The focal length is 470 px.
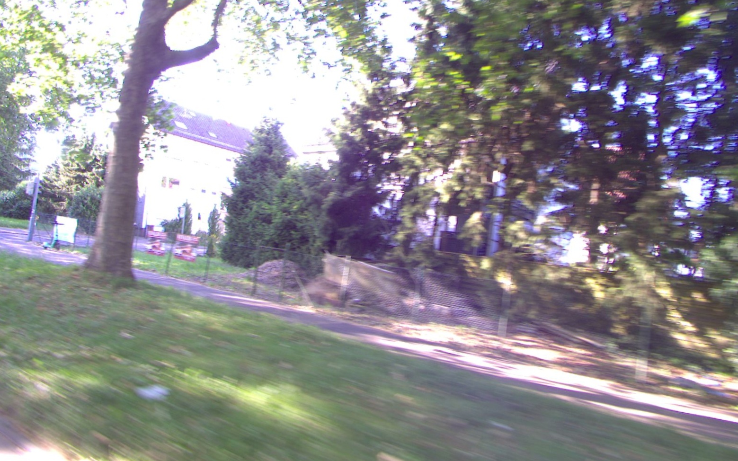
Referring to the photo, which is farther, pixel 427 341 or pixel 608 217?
pixel 608 217

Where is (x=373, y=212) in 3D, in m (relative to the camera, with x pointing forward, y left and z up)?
(20.52, -0.22, 0.76)

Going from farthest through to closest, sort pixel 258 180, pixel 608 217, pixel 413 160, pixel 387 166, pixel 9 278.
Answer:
1. pixel 258 180
2. pixel 387 166
3. pixel 413 160
4. pixel 608 217
5. pixel 9 278

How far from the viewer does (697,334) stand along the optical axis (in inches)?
423

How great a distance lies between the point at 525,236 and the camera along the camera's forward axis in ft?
40.3

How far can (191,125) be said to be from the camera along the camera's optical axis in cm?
5130

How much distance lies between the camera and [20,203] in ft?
167

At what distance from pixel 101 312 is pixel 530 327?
9722 mm

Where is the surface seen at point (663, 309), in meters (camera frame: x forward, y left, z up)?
(11.33, -7.36, -1.91)

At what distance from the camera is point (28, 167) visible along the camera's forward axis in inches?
2781

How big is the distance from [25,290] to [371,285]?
861 cm

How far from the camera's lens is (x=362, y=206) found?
1977 centimetres

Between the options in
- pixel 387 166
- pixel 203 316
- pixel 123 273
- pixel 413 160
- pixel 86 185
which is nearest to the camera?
pixel 203 316

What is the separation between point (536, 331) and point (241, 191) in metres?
18.4

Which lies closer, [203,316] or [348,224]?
[203,316]

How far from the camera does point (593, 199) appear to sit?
14138mm

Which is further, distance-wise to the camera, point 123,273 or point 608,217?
point 608,217

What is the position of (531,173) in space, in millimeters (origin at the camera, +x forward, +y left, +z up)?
(12975, -4527, 1515)

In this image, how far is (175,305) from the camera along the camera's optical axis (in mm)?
7931

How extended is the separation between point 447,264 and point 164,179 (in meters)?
43.2

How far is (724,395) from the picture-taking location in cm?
813

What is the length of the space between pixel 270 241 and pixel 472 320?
12770mm

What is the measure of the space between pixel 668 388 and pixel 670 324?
3518mm
